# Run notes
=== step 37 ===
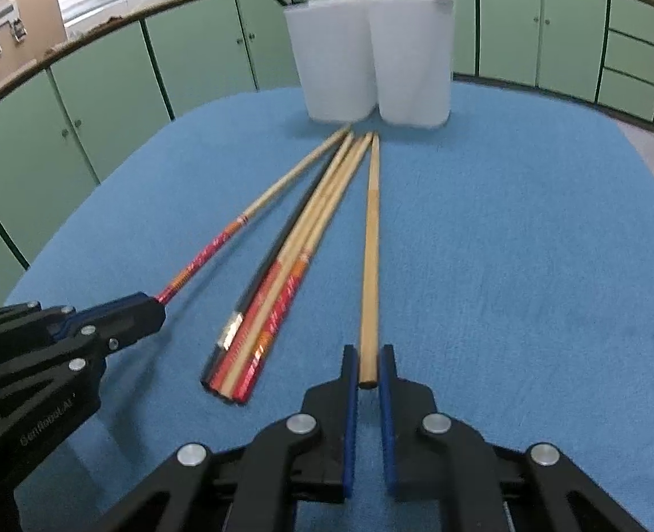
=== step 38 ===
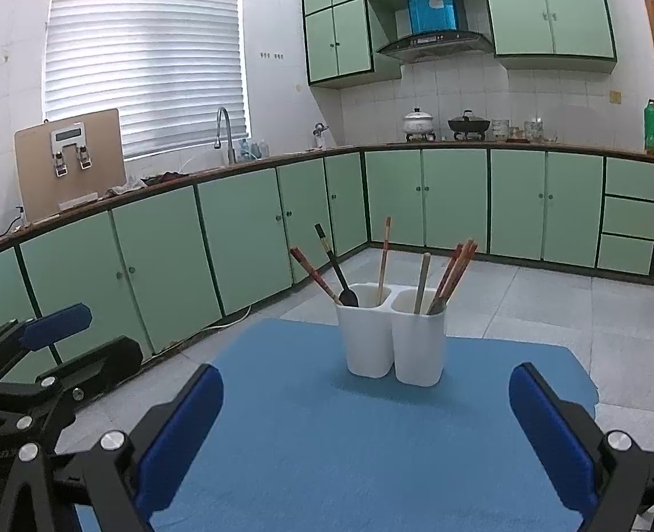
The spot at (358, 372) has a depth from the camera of 50.1 centimetres.
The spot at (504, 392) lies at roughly 40.9 centimetres from the camera.
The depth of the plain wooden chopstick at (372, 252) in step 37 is 18.0 centimetres.
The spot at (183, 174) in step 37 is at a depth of 31.0 centimetres.
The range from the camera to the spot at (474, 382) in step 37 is 13.0 centimetres.
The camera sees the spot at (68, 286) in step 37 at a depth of 22.9 centimetres.
